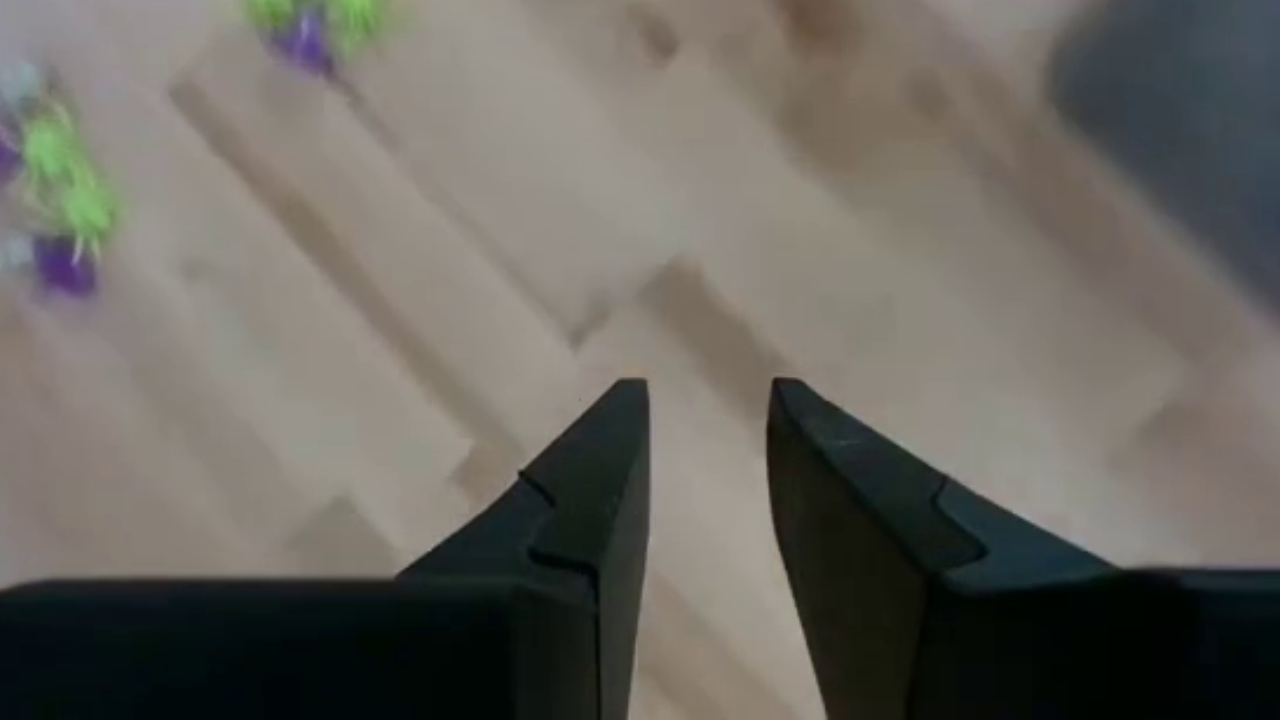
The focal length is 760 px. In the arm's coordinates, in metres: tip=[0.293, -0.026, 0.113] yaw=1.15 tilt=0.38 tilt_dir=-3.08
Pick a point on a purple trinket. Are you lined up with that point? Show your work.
Purple trinket: at (64, 270)
Spot straight below the gripper: (762, 346)
Gap right in the picture ≈ -0.229 m
Gap up in the picture ≈ 0.021 m
Picture right, in the arm's axes = (cos(yaw), sin(yaw)) = (cos(1.15), sin(1.15)) = (0.408, 0.913)
Picture up, in the arm's axes = (-sin(yaw), cos(yaw)) = (-0.913, 0.408)
Move = gap right × picture right + gap up × picture up = -0.229 × (0.408, 0.913) + 0.021 × (-0.913, 0.408) = (-0.113, -0.201) m
Target = tip + move = (0.293, -0.026) + (-0.113, -0.201) = (0.180, -0.227) m
Length of the move = √((-0.113)² + (-0.201)²) = 0.231 m
Lined up (within 0.02 m)? 0.231 ≥ 0.02, so no
